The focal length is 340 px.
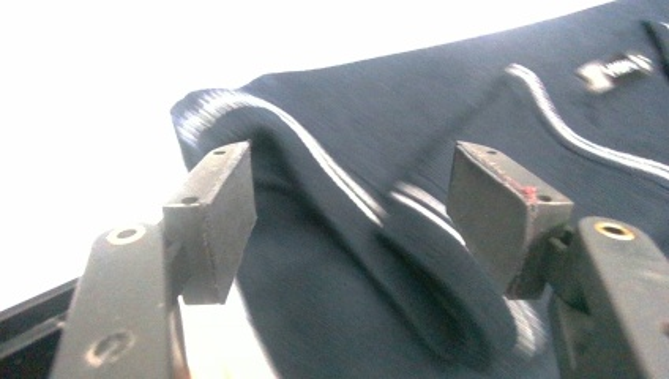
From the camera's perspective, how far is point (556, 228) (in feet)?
0.25

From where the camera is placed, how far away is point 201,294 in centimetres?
8.0

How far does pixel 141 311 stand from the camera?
0.177 ft

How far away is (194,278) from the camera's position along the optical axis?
3.09 inches

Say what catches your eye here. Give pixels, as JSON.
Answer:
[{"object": "garment", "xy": [411, 261]}]

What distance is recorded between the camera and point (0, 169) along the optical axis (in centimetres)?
14.9
